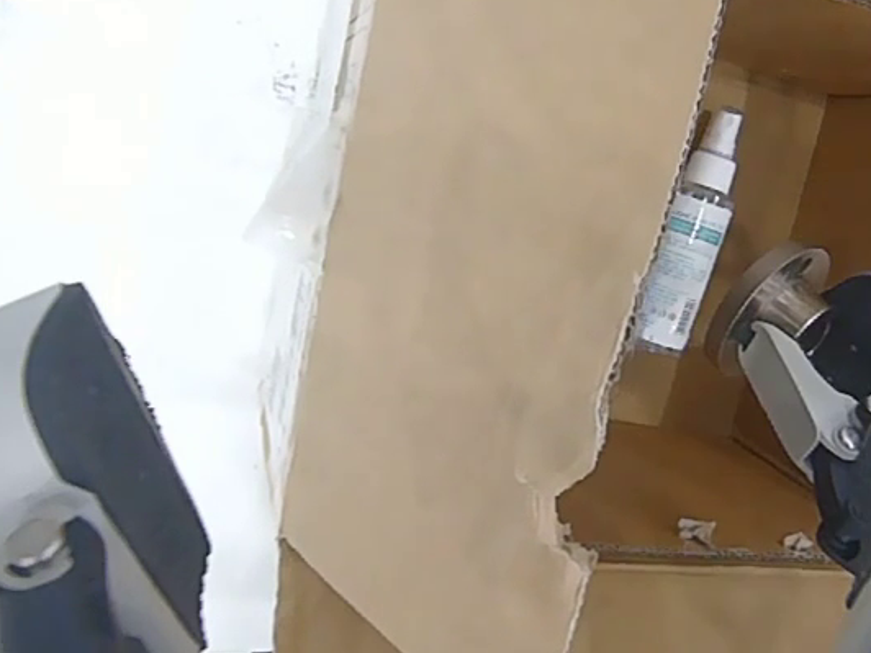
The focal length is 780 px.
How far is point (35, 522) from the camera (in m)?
0.083
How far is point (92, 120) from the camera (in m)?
0.354
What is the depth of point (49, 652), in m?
0.072
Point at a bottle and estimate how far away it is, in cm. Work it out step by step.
Position in the image: (696, 221)
Edges: (654, 351), (734, 110)
Size in pixels = sqrt((734 - 654)^2 + (351 - 110)^2) = 254 px
True size ≈ 14.0 cm
Depth = focal length * true size / size in pixels = 780 * 14.0 / 254 = 43.0 cm
